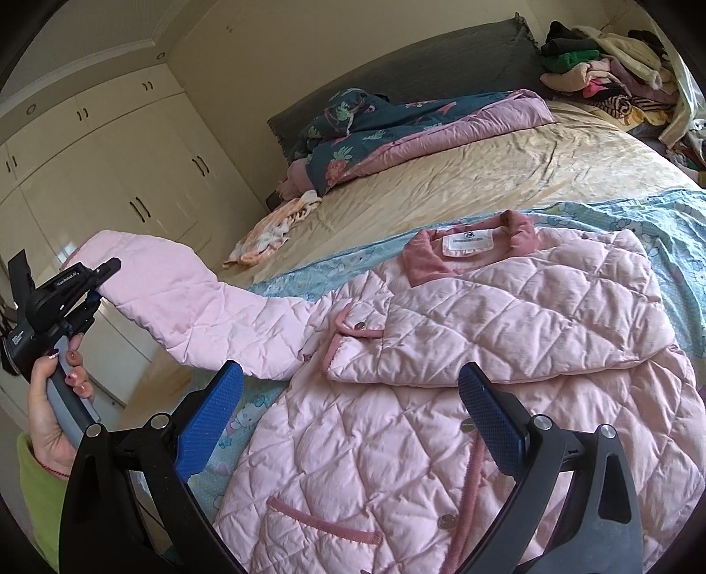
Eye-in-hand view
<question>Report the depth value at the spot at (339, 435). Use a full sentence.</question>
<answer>From the lens, the spot at (339, 435) is about 27.5 cm away.</answer>
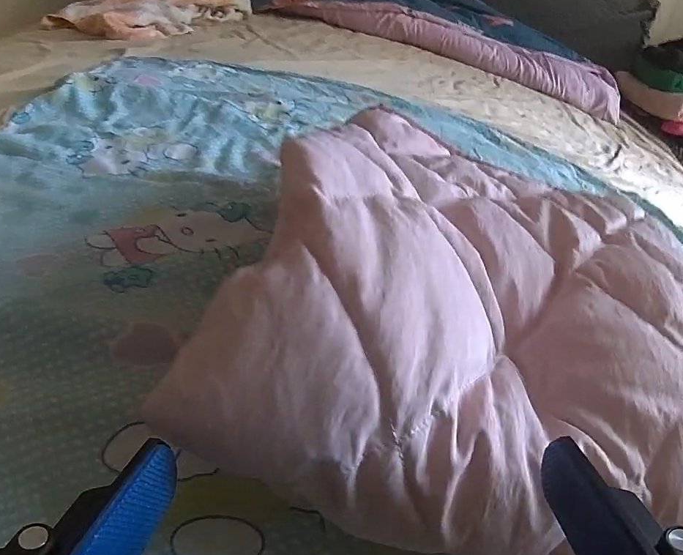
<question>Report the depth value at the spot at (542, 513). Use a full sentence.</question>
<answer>From the lens, the spot at (542, 513) is about 11.1 cm away.</answer>
